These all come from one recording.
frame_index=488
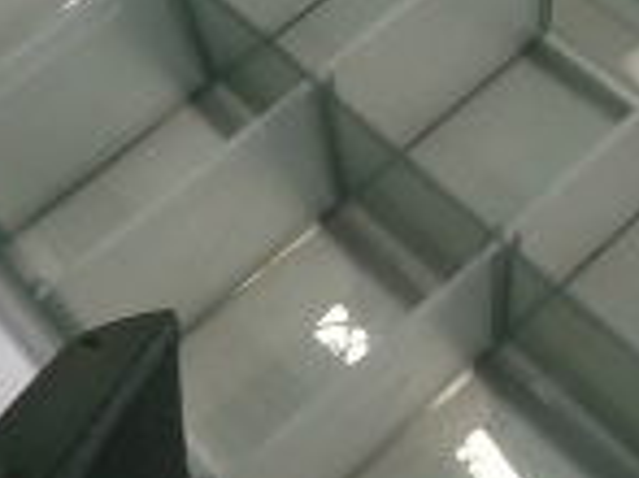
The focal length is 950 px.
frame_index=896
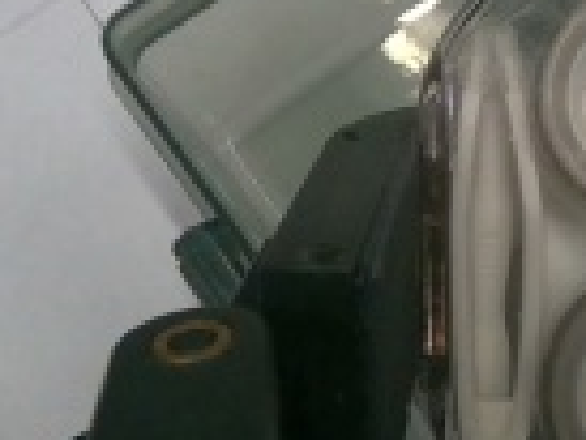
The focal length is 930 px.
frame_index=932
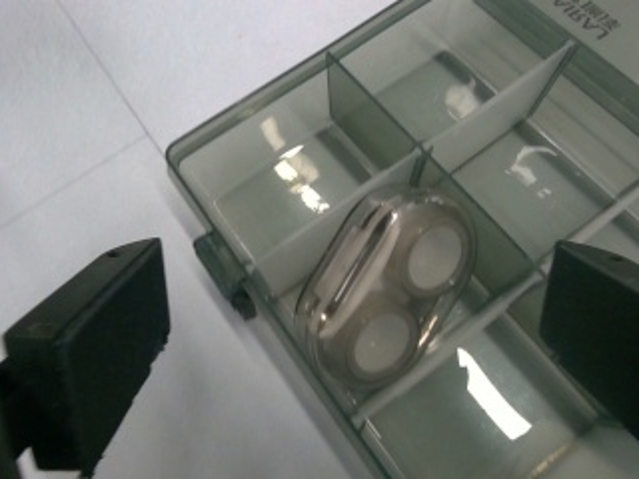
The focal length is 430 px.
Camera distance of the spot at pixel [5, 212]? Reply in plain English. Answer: The depth is 178 millimeters.
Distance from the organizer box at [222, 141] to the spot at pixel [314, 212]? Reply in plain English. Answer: Around 45 millimeters.
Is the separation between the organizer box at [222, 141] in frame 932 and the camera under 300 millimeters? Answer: Yes.
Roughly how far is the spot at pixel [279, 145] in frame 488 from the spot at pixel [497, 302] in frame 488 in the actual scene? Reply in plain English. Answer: Somewhere around 51 millimeters.
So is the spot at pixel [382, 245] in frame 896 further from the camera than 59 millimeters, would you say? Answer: Yes.
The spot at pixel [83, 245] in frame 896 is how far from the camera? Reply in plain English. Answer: The camera is 170 millimeters from the spot at pixel [83, 245] in frame 896.
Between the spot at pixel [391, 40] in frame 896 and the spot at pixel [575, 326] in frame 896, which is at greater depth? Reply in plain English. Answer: The spot at pixel [391, 40] in frame 896, by depth.
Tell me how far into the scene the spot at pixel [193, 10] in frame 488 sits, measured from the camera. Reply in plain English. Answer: I'd say 210 millimeters.
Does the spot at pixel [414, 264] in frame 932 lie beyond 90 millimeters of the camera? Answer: Yes.
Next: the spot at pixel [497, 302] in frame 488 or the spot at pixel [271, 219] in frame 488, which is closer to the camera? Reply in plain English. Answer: Should be the spot at pixel [497, 302] in frame 488.
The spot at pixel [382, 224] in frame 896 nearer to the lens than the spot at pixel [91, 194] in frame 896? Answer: Yes.
